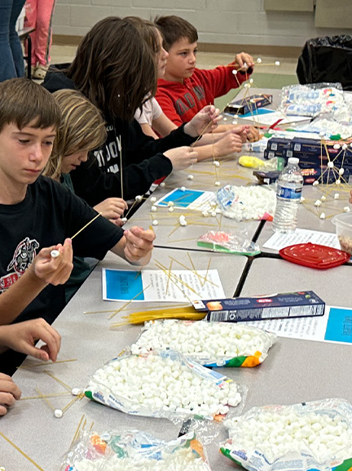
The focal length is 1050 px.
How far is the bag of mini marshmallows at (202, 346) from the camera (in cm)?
218.8
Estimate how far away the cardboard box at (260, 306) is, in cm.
236.9
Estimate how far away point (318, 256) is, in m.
2.78
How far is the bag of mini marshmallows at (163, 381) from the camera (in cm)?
197.9
